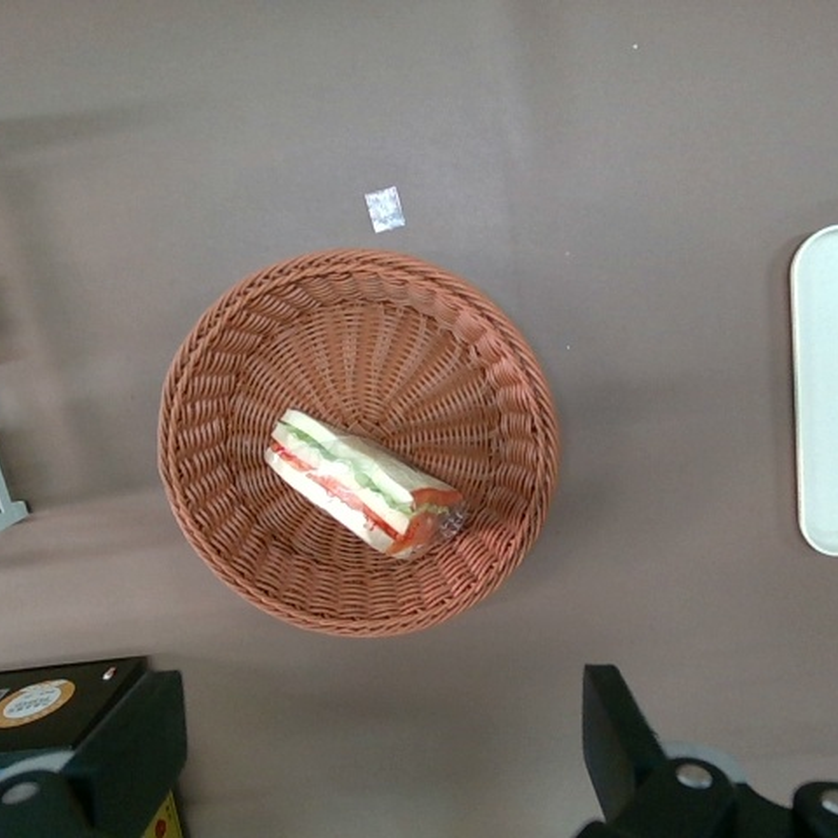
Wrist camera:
distance gripper fingertips→the round reddish-brown wicker basket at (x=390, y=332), in inches?

About 15.0 in

Operator check: the sandwich left or right of TCP?

Left

5.8 in forward along the gripper axis — would that still leave it short of the sandwich?

Yes

